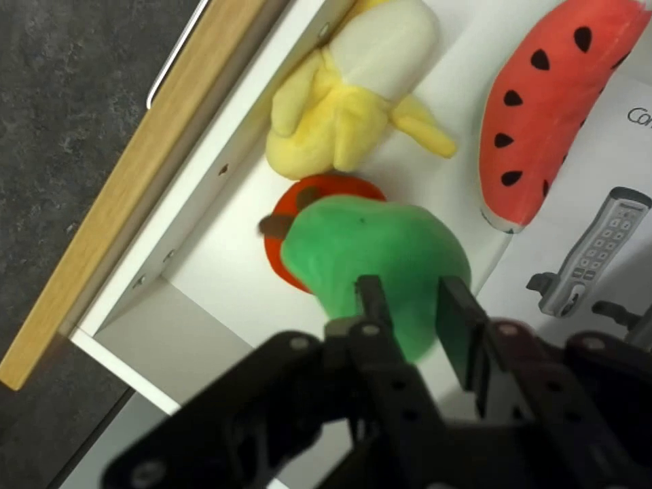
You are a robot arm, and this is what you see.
how far apart the yellow banana toy at [347, 102] and the red watermelon plush toy at [547, 115]
Measure in centimetres. Use a full sentence.
The yellow banana toy at [347, 102] and the red watermelon plush toy at [547, 115] are 10.3 cm apart.
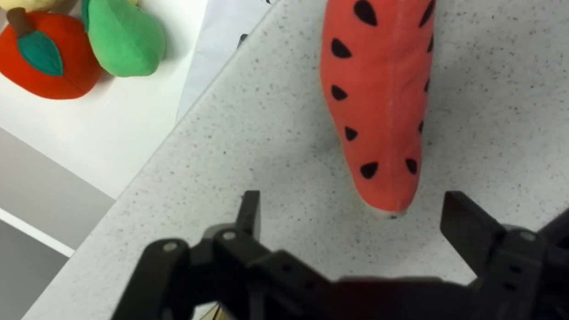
how far apart the green pear toy at [126, 36] and the spot at pixel [238, 135]
Measure in centimetres. Use a full sentence.
The green pear toy at [126, 36] and the spot at pixel [238, 135] are 16.1 cm apart.
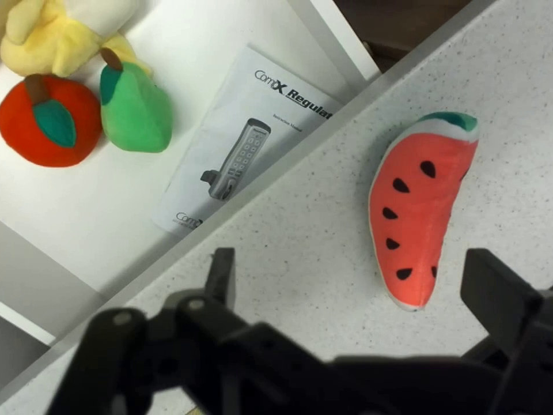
how far apart the spot at pixel [80, 297] and the yellow toy at [62, 40]
Measure in centimetres. Use a full sentence.
The spot at pixel [80, 297] and the yellow toy at [62, 40] are 27.3 cm apart.
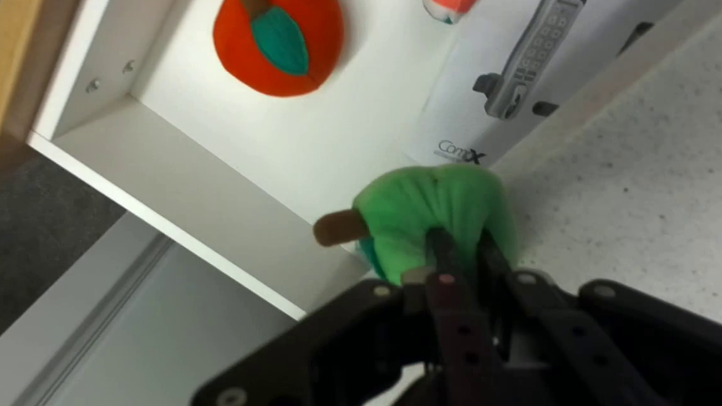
how far apart the printed sheet at [465, 117] and the spot at pixel [531, 223]
Measure in centimetres. Use a full sentence.
The printed sheet at [465, 117] and the spot at pixel [531, 223] are 15.6 cm apart.
